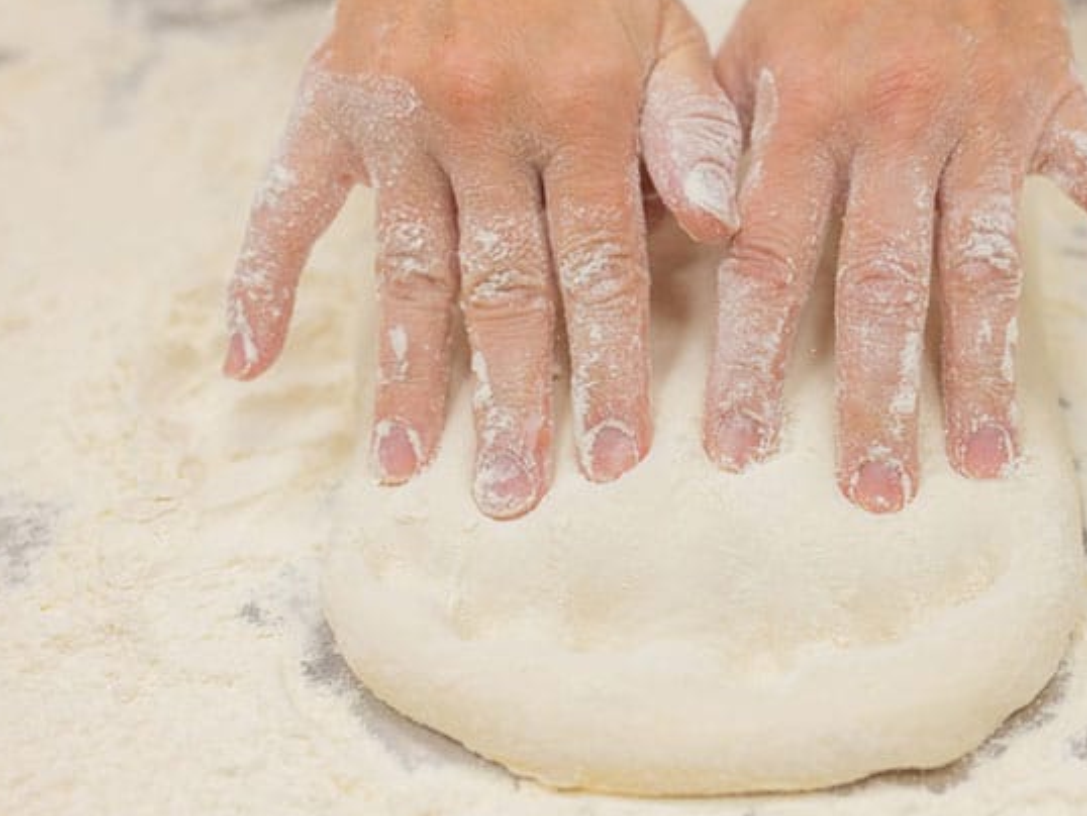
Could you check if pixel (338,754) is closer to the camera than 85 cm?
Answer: Yep.
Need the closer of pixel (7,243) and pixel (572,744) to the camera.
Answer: Pixel (572,744).
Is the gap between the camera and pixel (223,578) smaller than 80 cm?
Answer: Yep.
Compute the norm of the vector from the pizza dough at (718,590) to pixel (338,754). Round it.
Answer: Around 10 cm.
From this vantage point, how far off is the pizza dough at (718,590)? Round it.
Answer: Around 50 cm.
